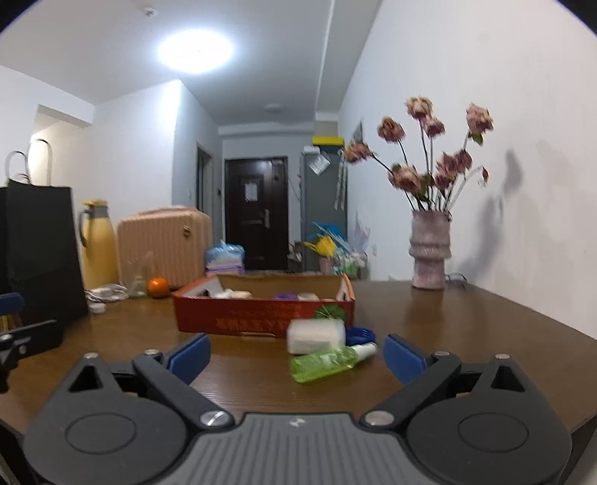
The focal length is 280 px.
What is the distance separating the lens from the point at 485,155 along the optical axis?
73.6cm

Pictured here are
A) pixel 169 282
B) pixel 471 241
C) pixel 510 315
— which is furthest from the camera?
pixel 471 241

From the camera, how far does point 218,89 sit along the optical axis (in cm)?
323.4

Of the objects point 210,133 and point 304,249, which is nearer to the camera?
point 304,249

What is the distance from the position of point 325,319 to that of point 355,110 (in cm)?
273.3

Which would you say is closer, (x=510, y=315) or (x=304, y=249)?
(x=510, y=315)

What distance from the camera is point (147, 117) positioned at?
2807mm

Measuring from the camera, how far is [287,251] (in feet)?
16.995

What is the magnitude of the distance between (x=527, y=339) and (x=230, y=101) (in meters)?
4.250

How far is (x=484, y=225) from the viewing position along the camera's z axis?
775 mm

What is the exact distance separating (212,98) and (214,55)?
3.792 feet

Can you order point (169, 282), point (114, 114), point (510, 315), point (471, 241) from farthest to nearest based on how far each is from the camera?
point (114, 114)
point (471, 241)
point (169, 282)
point (510, 315)

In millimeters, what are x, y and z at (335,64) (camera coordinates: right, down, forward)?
(377, -1876, 2494)

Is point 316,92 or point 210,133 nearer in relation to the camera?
point 316,92

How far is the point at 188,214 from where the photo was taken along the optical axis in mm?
776

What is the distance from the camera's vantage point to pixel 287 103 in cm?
386.1

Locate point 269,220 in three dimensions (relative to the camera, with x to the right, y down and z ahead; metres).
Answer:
(-0.531, -0.404, 5.134)

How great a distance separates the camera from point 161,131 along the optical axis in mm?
2821

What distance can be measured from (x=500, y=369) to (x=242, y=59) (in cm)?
328.3

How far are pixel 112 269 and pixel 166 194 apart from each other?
2298 mm

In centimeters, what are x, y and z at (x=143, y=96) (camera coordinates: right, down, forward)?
(-193.8, -190.2, 278.8)

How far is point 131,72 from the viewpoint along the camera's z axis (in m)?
2.317

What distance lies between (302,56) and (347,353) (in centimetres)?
309.0
